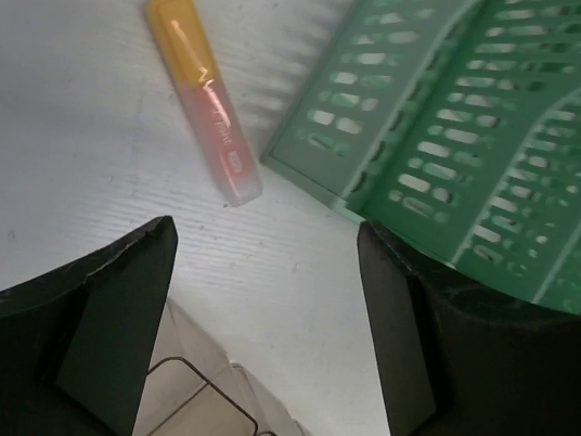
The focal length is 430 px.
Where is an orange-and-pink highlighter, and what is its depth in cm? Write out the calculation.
Location: (204, 100)
Edge pixels: (182, 106), (226, 89)
Size in the image = √((226 − 182)² + (106 − 89)²) = 47 px
Physical size ≈ 2.5 cm
Depth = focal length × physical size / size in the image = 430 × 2.5 / 47 = 22.9 cm
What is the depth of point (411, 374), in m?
0.086
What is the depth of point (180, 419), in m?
0.284
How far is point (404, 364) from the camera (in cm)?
9.1
